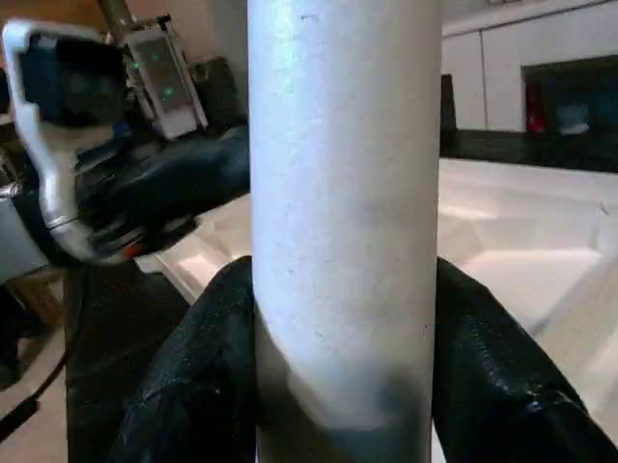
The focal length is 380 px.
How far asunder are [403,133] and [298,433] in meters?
0.063

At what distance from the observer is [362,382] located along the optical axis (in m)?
0.074

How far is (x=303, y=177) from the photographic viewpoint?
7.2cm

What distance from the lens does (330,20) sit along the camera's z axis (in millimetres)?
69

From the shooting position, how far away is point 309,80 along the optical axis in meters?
0.070

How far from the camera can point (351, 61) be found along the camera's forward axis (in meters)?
0.069

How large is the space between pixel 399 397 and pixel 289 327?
0.027 metres

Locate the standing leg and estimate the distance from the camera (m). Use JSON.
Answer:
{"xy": [343, 213], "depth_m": 0.071}

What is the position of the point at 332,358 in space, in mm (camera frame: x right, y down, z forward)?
(5, 24, 74)

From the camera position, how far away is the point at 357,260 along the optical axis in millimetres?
72

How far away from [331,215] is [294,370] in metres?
0.032

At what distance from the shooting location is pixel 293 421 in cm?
7.7

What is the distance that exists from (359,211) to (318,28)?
34 millimetres

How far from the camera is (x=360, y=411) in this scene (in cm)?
7.5

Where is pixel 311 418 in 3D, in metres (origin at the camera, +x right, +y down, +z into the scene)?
(0.000, 0.037, 0.076)
